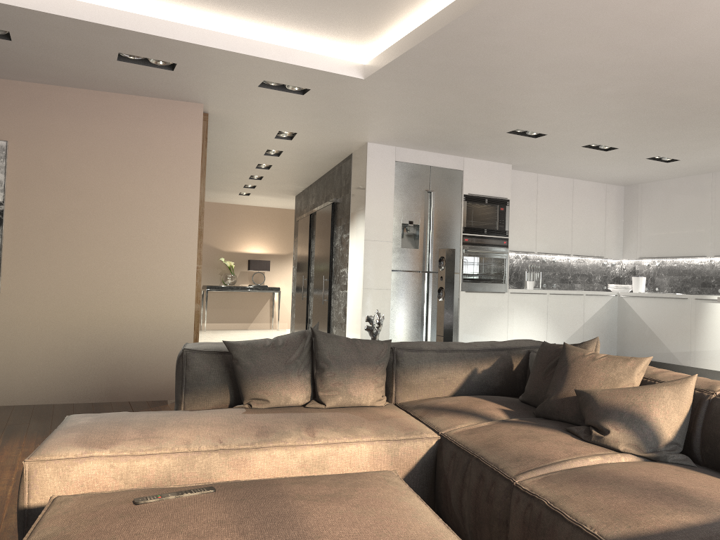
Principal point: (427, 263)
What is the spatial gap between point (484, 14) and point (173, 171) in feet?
10.1

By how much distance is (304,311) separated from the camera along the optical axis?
9.32 meters

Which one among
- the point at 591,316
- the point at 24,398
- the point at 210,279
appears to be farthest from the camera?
the point at 210,279

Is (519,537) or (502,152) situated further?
(502,152)

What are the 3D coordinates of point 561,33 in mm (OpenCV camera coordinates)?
(772, -1331, 3572)

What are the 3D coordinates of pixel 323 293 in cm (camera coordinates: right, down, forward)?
(-134, 38, 789)

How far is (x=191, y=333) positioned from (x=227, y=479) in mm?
3116

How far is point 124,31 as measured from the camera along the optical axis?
3.76 meters

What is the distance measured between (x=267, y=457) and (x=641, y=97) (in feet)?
12.5

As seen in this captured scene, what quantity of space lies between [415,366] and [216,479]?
4.28 feet

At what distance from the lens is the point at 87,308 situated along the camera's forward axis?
4925mm

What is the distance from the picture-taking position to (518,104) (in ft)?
16.4

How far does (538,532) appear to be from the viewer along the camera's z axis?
6.04 feet

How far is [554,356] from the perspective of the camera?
3121 mm

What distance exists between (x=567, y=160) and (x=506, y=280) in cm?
156

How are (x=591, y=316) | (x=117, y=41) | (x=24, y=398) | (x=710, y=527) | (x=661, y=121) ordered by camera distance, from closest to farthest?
1. (x=710, y=527)
2. (x=117, y=41)
3. (x=24, y=398)
4. (x=661, y=121)
5. (x=591, y=316)

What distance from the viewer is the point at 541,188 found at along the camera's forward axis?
8003mm

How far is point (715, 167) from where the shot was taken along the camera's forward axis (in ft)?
23.8

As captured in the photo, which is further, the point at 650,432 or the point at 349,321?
the point at 349,321

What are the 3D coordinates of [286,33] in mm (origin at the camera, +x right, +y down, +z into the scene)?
(-952, -1554, 4170)

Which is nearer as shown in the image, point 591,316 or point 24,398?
point 24,398

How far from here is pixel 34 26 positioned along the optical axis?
3.71 metres

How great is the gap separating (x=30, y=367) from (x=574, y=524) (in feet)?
15.2
